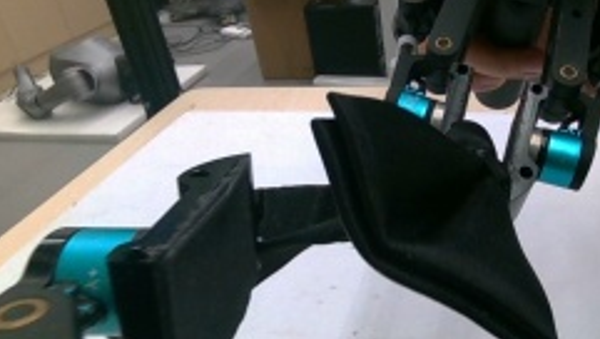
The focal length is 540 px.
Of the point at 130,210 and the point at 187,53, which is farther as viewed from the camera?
the point at 187,53

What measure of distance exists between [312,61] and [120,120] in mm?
800

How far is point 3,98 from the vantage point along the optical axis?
278.7 centimetres

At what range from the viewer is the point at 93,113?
2.391 meters

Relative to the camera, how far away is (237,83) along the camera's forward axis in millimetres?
2591

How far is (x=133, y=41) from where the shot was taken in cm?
142.2

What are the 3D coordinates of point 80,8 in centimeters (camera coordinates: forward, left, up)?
(331.4, 123.5, 92.3)

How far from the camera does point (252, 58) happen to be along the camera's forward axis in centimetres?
285.6

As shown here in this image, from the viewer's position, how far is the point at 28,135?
235.7 cm

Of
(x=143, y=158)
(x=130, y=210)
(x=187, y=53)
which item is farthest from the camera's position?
(x=187, y=53)

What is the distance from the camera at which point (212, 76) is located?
8.972 feet

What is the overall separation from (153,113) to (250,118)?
3.068ft

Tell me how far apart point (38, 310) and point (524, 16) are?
0.586 ft

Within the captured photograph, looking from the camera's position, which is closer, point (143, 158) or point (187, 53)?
point (143, 158)

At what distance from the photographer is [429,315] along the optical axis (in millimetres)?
332

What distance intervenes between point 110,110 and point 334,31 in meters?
0.993

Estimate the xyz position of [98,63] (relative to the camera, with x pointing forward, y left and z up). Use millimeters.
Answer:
(2352, 808, 433)
